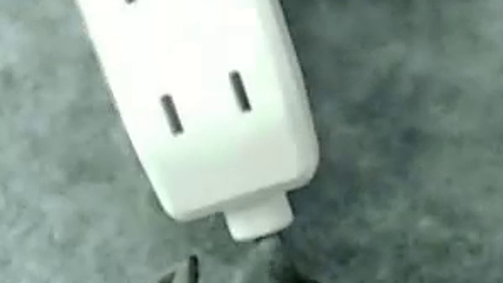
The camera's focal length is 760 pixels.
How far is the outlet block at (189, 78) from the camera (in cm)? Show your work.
True size ≈ 3.1 cm
Edges: (115, 106), (292, 40)
Size in pixels = √((292 - 115)² + (106 - 40)²) = 189 px
Distance = focal length × true size / size in pixels = 760 × 3.1 / 189 = 12.5 cm
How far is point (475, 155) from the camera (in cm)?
14.2
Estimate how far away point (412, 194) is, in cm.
14.3
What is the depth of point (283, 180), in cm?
12.6
